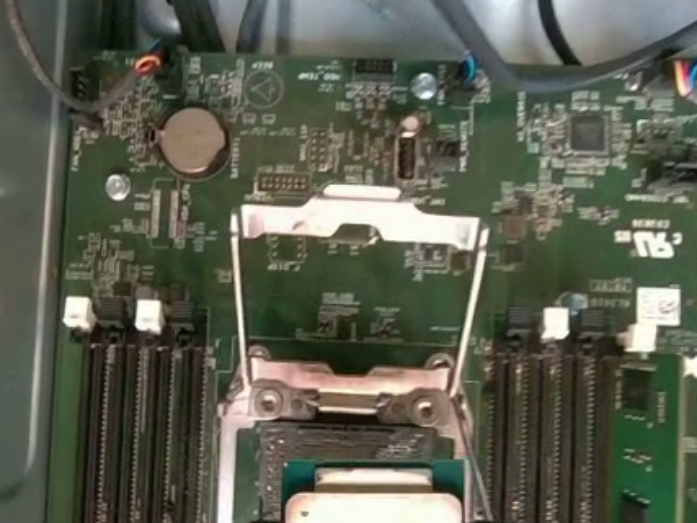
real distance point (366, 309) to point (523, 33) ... 10.7 cm
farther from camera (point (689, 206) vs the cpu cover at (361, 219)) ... Point (689, 206)
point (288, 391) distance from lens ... 18.9 cm
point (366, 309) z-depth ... 19.8 cm
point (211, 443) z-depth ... 19.2 cm
